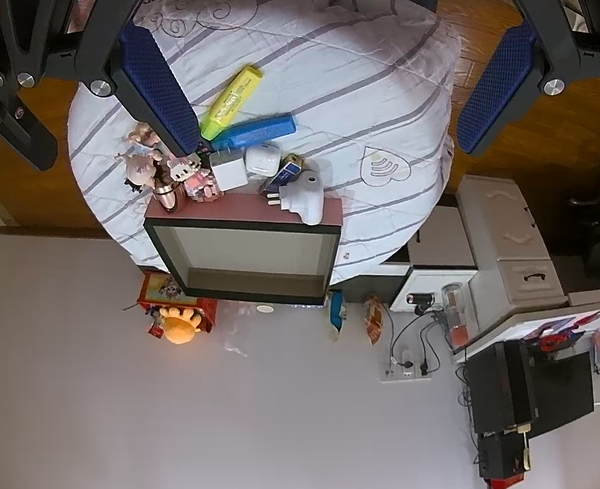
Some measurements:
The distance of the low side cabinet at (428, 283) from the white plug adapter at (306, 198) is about 101.4 centimetres.
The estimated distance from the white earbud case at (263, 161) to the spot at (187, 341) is 124.7 centimetres.
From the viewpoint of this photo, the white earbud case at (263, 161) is 36.0 centimetres away.
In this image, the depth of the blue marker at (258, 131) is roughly 32.8 centimetres.
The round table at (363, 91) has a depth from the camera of 28.8 centimetres.
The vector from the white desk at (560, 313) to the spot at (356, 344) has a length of 90.0 centimetres.
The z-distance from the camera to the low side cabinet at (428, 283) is 121.2 centimetres.
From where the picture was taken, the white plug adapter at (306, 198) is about 37.3 centimetres away.
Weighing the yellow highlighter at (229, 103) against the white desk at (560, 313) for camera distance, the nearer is the yellow highlighter.
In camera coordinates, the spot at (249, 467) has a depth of 105.8 centimetres.
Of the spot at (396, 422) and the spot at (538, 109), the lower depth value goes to the spot at (538, 109).
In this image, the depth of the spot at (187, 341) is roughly 136.2 centimetres.
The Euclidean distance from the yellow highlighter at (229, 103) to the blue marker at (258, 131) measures 4.7 centimetres.
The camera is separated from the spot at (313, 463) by 107.1 centimetres.
